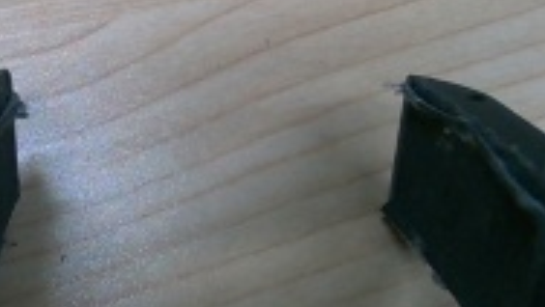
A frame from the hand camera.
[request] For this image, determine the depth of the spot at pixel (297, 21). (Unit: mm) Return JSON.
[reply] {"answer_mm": 128}
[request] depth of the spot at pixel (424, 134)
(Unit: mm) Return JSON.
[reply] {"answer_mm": 93}
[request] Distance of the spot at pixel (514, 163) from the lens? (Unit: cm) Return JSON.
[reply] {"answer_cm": 7.9}
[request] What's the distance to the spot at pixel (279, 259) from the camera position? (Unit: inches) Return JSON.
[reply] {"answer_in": 4.3}
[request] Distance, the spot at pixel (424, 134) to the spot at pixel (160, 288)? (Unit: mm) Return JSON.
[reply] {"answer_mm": 46}
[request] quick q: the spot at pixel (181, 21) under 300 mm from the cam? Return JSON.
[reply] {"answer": true}
